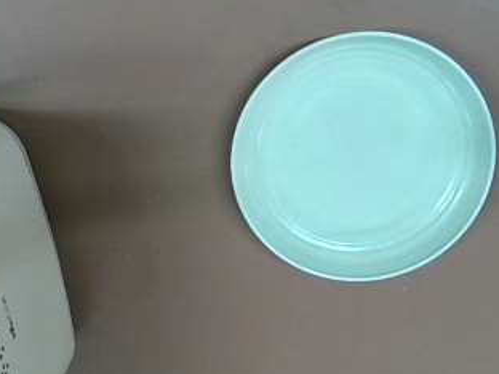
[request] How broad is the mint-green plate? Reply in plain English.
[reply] For the mint-green plate, the width is 20 centimetres.
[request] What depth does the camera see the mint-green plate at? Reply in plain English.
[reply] The mint-green plate has a depth from the camera of 48 centimetres.
